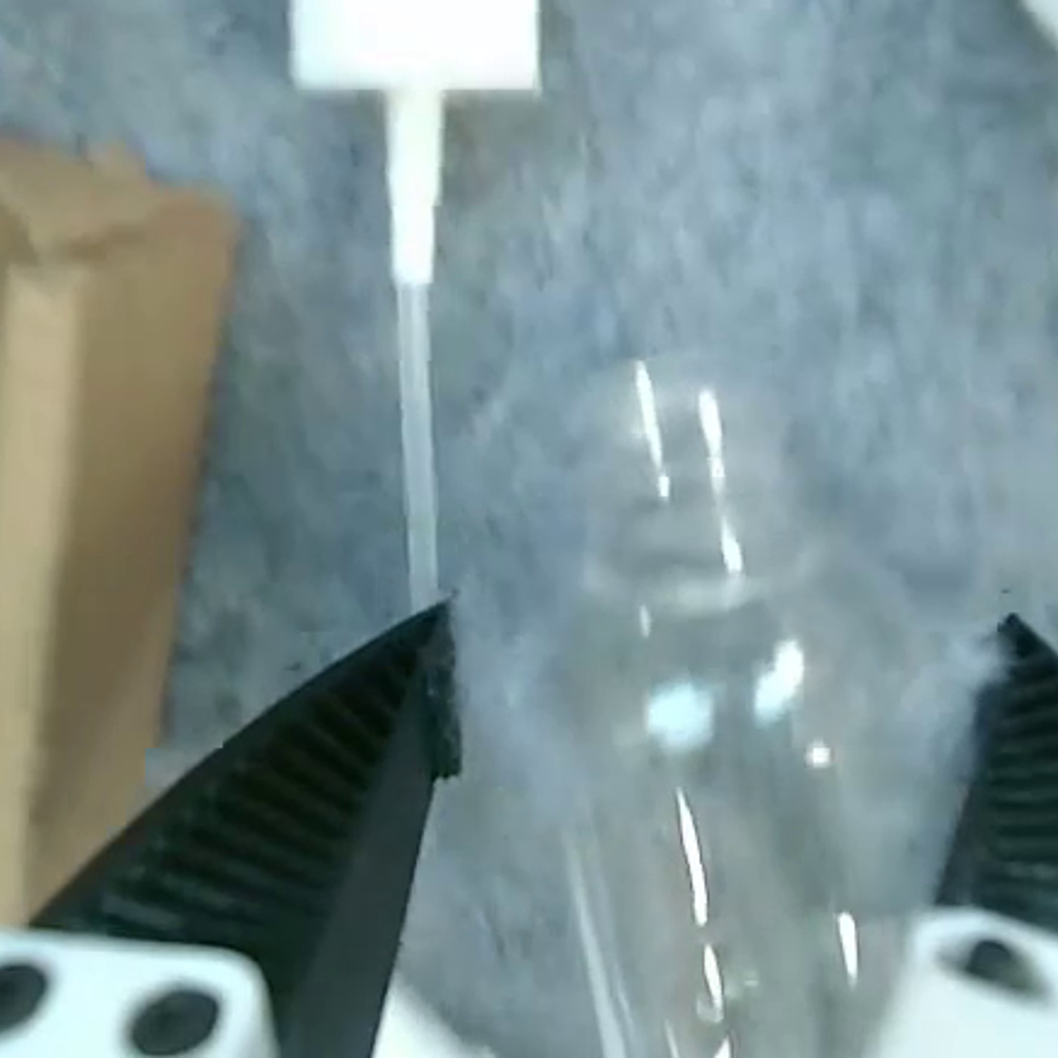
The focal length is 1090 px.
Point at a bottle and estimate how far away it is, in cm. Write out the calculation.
Pixel: (727, 635)
Opposite edges: (565, 709), (870, 709)
Apparent span = 870 - 565 = 305 px
Physical span ≈ 3.7 cm
Depth = focal length * physical span / apparent span = 1090 * 3.7 / 305 = 13.2 cm
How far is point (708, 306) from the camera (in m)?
0.119
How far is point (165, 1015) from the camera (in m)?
0.074
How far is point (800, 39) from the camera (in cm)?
10.9
